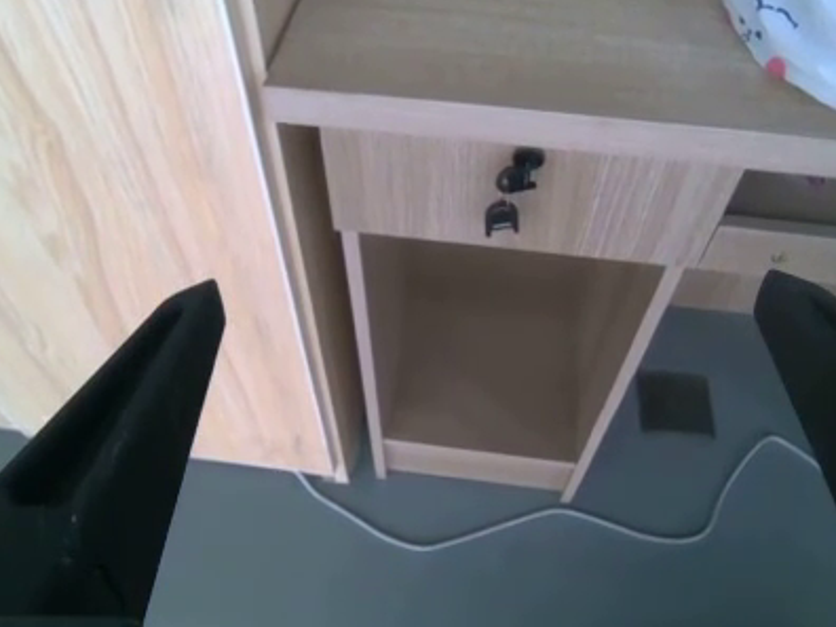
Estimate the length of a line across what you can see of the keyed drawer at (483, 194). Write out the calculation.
Actual size ≈ 27.3 cm
Edges: (330, 181), (719, 216)
Size in pixels = sqrt((719 - 330)^2 + (216 - 181)^2) = 391 px
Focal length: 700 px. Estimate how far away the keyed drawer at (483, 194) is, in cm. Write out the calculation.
Depth = focal length * actual size / size in pixels = 700 * 27.3 / 391 = 48.9 cm
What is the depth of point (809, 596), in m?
0.925
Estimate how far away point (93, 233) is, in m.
0.551
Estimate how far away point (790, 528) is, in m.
0.977
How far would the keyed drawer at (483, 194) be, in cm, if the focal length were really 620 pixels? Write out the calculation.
Depth = focal length * actual size / size in pixels = 620 * 27.3 / 391 = 43.3 cm
